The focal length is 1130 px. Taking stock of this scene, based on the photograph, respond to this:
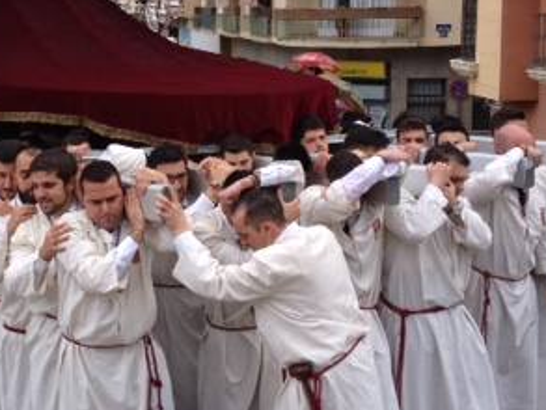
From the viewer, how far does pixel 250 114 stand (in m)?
7.52

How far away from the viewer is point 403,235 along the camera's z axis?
5151mm

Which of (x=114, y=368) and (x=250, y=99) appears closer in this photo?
(x=114, y=368)

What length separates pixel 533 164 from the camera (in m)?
5.54

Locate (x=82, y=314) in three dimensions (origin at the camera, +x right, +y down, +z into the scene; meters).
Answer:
(-0.78, 0.45, 4.65)

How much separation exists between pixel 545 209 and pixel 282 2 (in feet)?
85.2

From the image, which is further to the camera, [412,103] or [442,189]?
[412,103]

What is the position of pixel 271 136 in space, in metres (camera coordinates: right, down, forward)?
(-0.01, -0.46, 7.66)

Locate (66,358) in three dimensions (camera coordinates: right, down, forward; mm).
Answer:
(-876, 652, 4792)

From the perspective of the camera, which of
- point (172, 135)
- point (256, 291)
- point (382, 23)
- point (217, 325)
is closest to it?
point (256, 291)

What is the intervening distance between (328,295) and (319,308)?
62mm

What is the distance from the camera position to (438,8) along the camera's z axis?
2912cm

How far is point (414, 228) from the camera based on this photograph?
16.8 feet

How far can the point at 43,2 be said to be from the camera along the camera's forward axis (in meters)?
9.09

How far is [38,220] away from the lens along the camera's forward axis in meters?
4.96

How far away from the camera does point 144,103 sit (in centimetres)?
733

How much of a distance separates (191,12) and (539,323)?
42.1 meters

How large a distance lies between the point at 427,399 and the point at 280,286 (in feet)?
4.39

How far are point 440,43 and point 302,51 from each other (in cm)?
376

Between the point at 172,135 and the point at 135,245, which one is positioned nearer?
the point at 135,245

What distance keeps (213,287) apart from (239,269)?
0.12m

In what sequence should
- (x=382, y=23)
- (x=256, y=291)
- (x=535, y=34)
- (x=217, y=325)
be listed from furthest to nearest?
1. (x=382, y=23)
2. (x=535, y=34)
3. (x=217, y=325)
4. (x=256, y=291)

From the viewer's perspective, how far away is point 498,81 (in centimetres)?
1949
